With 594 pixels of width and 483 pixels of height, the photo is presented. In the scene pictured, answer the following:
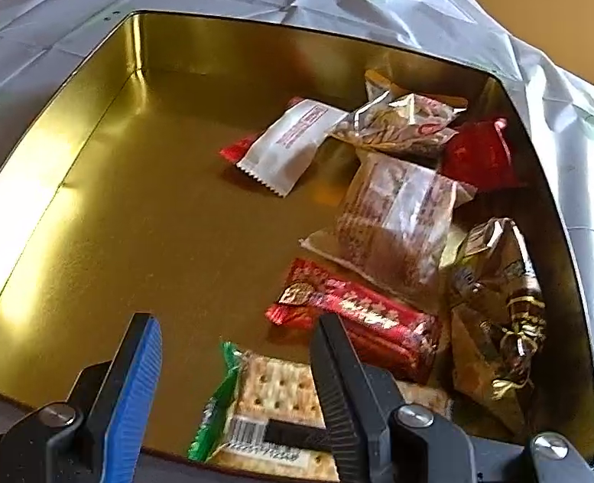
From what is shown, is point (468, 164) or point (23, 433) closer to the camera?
point (23, 433)

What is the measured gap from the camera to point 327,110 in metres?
0.30

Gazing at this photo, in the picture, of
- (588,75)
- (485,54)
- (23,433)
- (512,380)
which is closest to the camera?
(23,433)

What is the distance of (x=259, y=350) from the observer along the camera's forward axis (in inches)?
8.40

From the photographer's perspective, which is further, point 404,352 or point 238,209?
point 238,209

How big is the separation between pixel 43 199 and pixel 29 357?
0.300 feet

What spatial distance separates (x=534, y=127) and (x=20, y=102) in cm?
41.6

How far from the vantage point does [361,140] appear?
270 millimetres

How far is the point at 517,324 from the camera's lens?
18.9 centimetres

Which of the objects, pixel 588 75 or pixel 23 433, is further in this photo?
pixel 588 75

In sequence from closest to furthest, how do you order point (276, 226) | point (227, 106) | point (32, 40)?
1. point (276, 226)
2. point (227, 106)
3. point (32, 40)

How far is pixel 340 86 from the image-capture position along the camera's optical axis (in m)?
0.33

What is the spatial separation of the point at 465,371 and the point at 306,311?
0.08 meters

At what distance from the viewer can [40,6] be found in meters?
0.39

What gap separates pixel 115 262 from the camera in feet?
0.74

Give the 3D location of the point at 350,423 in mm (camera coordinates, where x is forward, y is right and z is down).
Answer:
(82, 10, 33)

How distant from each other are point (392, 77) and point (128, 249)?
0.716ft

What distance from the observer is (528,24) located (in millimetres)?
871

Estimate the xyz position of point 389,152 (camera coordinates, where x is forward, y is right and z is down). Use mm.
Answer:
(271, 55, -51)

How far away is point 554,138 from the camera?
0.37 metres

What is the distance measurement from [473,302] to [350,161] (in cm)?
13.0

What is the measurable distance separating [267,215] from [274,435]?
12.8cm

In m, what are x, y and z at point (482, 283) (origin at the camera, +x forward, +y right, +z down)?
(0.209, 0.087, 0.021)
